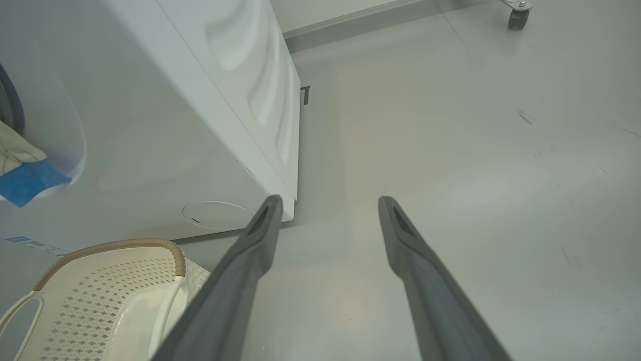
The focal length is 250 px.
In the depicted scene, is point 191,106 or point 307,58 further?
point 307,58

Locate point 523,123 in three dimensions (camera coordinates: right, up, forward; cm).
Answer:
(39.2, 14.9, 46.1)

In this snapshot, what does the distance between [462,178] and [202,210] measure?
445 mm

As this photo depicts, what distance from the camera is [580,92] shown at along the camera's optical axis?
460 mm

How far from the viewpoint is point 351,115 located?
24.33 inches

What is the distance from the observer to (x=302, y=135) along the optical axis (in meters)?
0.627

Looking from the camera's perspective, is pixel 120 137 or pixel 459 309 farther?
pixel 120 137

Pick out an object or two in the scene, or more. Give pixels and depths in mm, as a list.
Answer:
- caster wheel (516, 12): 582 mm

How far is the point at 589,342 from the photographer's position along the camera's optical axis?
26.6 centimetres

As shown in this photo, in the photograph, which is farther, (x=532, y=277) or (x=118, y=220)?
(x=118, y=220)

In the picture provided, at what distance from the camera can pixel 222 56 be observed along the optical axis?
0.952ft

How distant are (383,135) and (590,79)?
1.431 feet

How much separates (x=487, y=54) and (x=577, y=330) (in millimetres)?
622

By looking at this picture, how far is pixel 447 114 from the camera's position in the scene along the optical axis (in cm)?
52.7

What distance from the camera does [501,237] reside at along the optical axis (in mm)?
363

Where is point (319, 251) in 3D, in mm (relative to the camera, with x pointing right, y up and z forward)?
(-1, -90, 435)

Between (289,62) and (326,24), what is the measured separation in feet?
0.859

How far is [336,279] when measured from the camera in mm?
399
